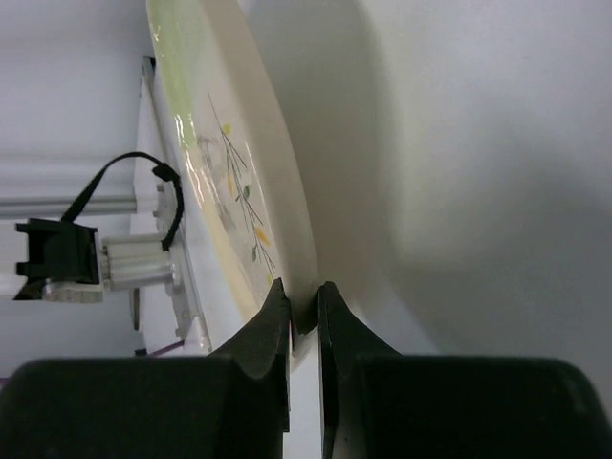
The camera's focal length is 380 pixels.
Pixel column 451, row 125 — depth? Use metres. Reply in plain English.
Along the camera's viewing axis, pixel column 451, row 125 is 0.114 metres out.

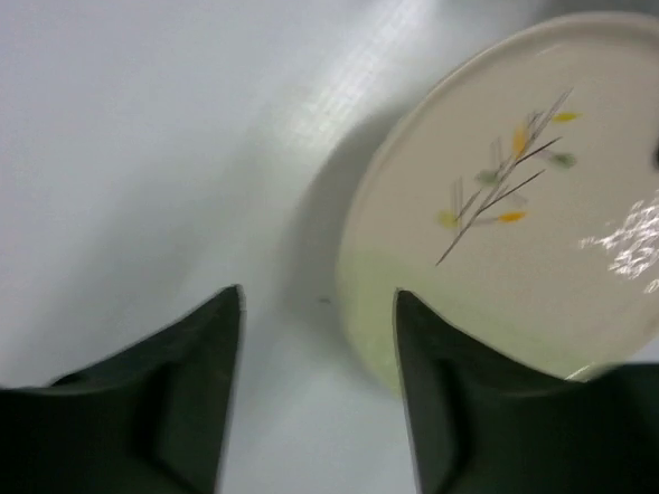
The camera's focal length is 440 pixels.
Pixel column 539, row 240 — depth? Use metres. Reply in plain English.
Along the camera's viewing axis, pixel column 539, row 240 is 0.216 metres out.

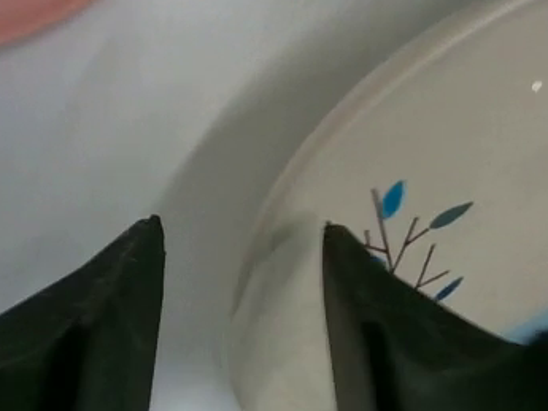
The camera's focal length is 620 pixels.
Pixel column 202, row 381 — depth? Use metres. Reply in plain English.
Along the camera's viewing axis, pixel column 202, row 381 is 0.240 metres out.

